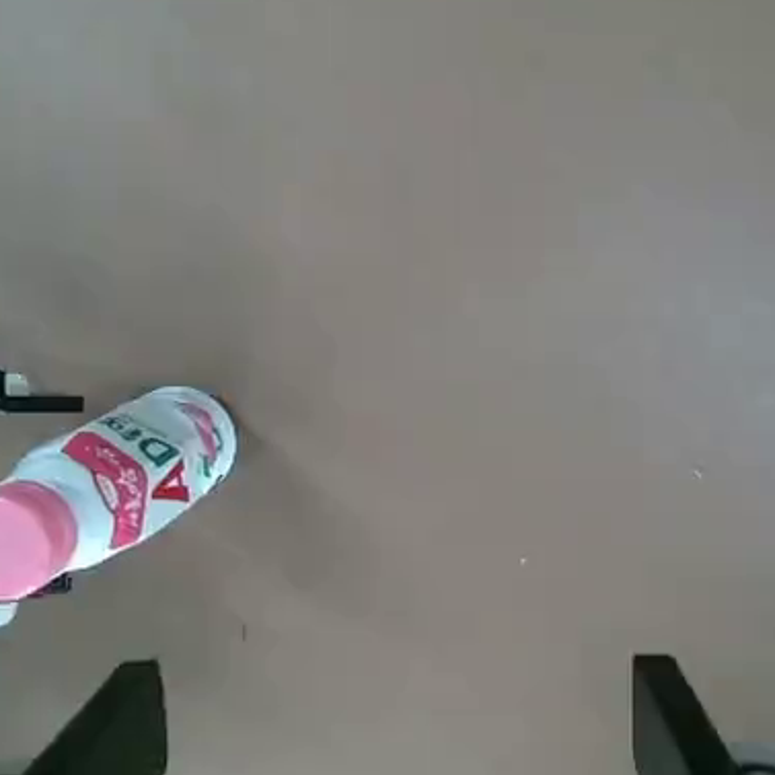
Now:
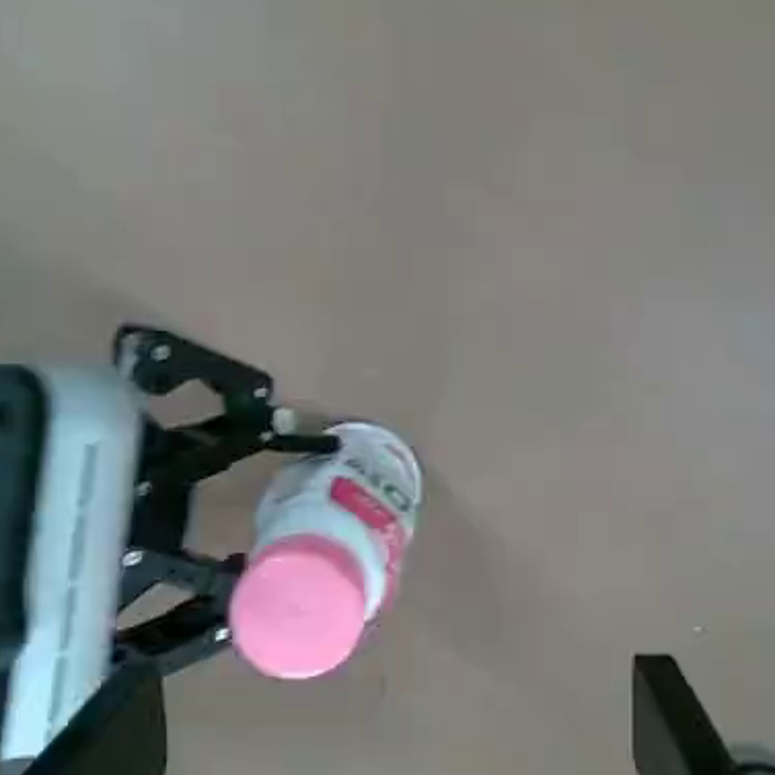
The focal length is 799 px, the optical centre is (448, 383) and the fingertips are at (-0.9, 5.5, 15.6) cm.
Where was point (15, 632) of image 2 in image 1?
out of view
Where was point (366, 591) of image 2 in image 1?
[73, 525]
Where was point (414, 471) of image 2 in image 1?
[221, 425]
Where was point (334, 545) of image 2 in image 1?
[40, 489]
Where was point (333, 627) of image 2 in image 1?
[27, 556]
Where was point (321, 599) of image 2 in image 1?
[11, 531]
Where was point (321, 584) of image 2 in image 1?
[11, 520]
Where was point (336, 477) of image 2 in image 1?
[79, 433]
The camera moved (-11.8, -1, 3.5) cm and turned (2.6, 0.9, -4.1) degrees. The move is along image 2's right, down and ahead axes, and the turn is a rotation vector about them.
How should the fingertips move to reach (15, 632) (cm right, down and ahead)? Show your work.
Match in image 1: out of view, so can't triangulate
Depth ≈ 21.2 cm
Right of the camera = (x - centre x) × depth / focal length = (15 - 448) × 21.2 / 799 = -11.5 cm
Down from the camera = (y - centre y) × depth / focal length = (632 - 383) × 21.2 / 799 = 6.6 cm
From the fingertips = (right, down, depth) - fingertips = (-11.5, 6.6, 21.2) - (-0.9, 5.5, 15.6) = (-10.6, 1.1, 5.6) cm
If I closed now, would that point be between the fingertips? no
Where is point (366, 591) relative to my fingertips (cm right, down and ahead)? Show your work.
Match in image 1: (73, 525)
Lens distortion: small
With the camera's turn undone = (73, 525) rotated by (-2.6, -0.9, 4.1) degrees = (44, 536)
Parallax in x = 44 - 366 = -322 px
Pixels from centre = 44 - 448 = -404 px
Depth = (focal length × move right - pixels from centre × move ahead) / parallax = (799 × (-11.8) - (-404) × 3.5) / (-322) = (-9428.2 - (-1414)) / (-322) = -8014.2 / (-322) = 24.9 cm
Right of the camera = (x - centre x) × depth / focal length = (366 - 448) × 24.9 / 799 = -2.6 cm
Down from the camera = (y - centre y) × depth / focal length = (591 - 383) × 24.9 / 799 = 6.5 cm
From the fingertips = (right, down, depth) - fingertips = (-2.6, 6.5, 24.9) - (-0.9, 5.5, 15.6) = (-1.7, 1.0, 9.3) cm
If I closed now, would that point be between the fingertips? no
